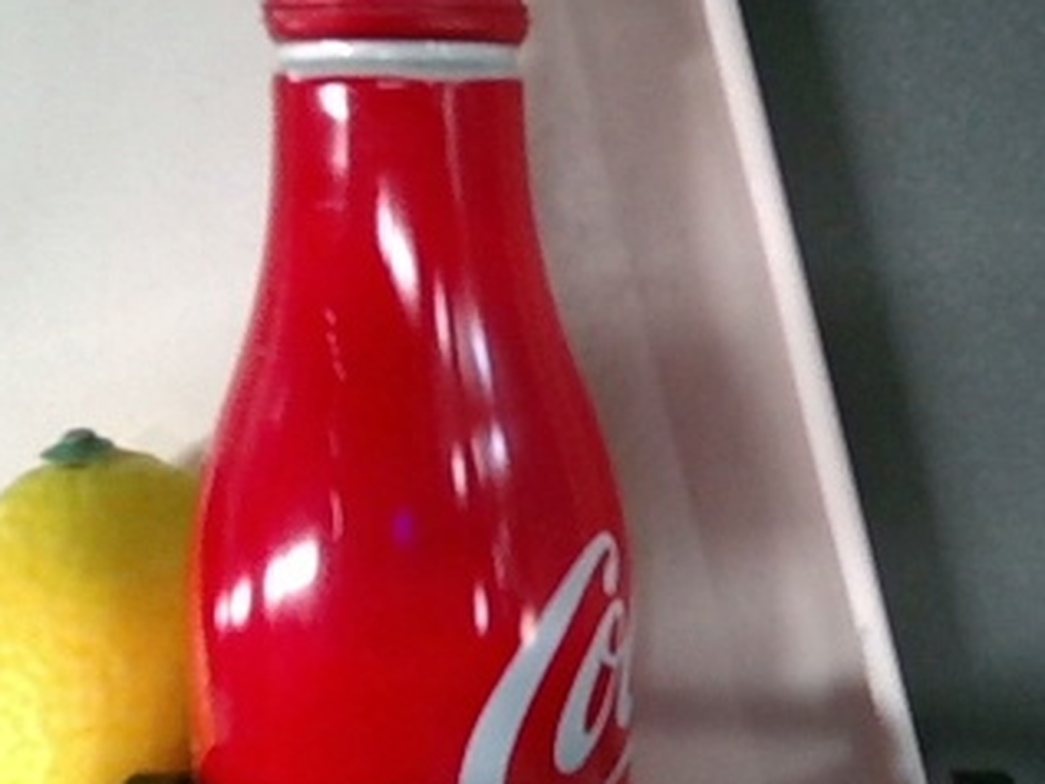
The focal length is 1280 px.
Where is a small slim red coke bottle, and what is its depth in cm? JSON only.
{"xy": [410, 653], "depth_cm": 12.7}
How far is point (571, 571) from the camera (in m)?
0.13
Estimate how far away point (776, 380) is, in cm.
16.9
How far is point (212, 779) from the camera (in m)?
0.14
